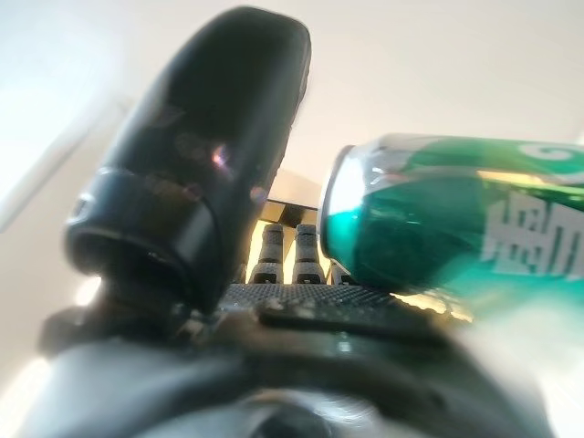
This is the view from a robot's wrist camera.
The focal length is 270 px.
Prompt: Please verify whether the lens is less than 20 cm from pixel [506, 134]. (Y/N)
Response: N.

